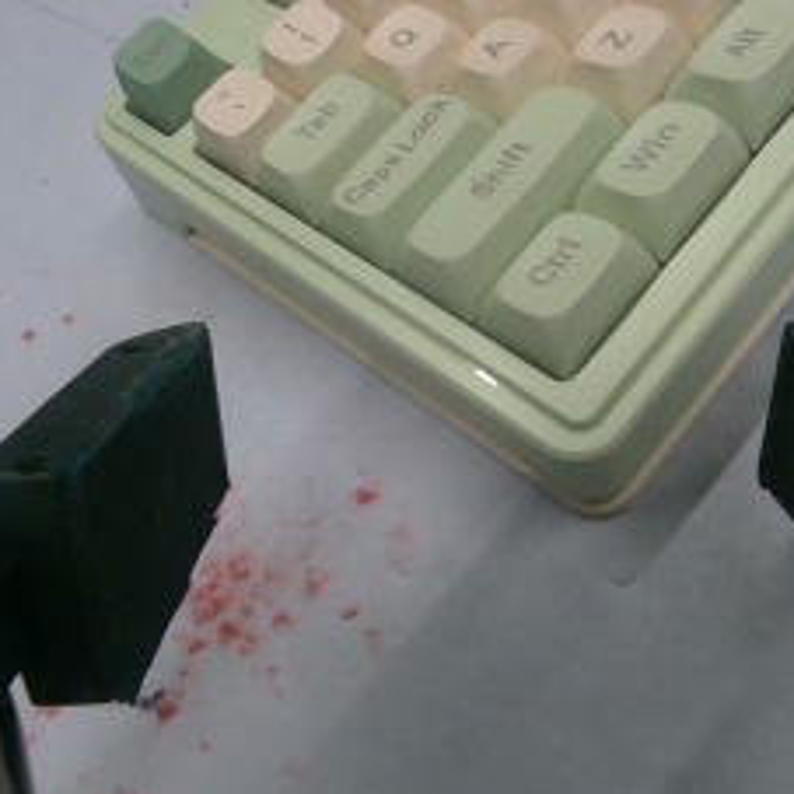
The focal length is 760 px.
width of the Ctrl key at 561,299 ... 0.022 m
distance camera to the Ctrl key at 561,299 ... 0.106 m
the keyboard camera depth ... 0.116 m
